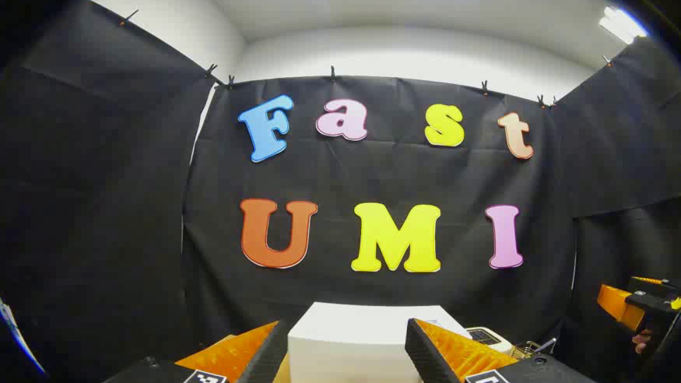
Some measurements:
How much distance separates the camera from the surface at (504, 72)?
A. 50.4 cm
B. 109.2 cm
B
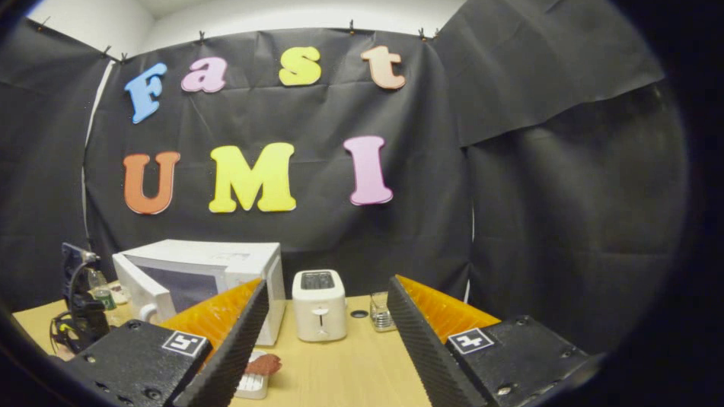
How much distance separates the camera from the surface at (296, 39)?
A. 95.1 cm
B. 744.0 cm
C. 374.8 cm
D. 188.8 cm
A
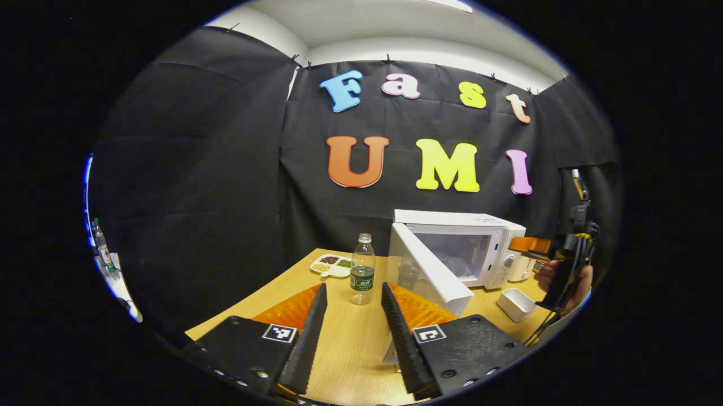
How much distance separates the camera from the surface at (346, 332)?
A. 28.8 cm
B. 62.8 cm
A
